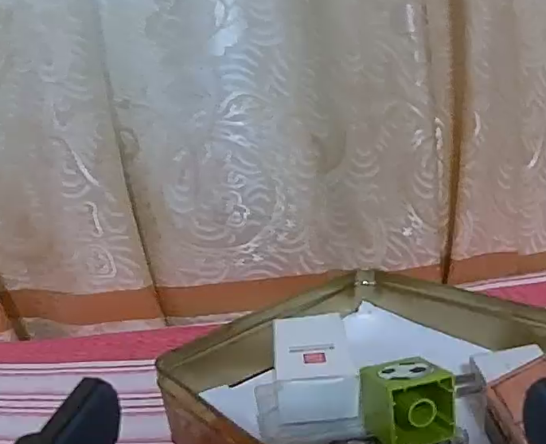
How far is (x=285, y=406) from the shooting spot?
0.737 feet

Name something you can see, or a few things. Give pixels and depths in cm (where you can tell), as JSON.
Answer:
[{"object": "white box", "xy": [314, 363], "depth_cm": 23.6}, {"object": "brown block", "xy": [517, 415]}, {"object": "green brick", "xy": [410, 403], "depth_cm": 19.0}]

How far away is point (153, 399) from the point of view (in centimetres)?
31.7

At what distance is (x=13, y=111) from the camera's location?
368 millimetres

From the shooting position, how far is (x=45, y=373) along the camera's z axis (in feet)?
1.154

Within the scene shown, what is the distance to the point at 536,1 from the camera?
14.55 inches

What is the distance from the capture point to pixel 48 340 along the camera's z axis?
41.0 centimetres

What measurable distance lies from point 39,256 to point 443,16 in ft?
1.370

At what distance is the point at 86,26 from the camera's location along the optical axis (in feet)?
1.151

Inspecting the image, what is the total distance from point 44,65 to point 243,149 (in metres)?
0.177

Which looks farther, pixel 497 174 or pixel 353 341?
pixel 497 174

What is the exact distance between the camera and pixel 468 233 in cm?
43.4

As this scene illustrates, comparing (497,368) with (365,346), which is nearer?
(497,368)

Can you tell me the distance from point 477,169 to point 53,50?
0.376 meters

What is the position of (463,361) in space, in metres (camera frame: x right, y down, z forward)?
(0.130, 0.096, 0.307)

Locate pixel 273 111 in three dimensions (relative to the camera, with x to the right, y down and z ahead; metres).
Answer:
(-0.001, -0.088, 0.381)

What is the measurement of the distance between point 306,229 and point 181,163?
120 millimetres
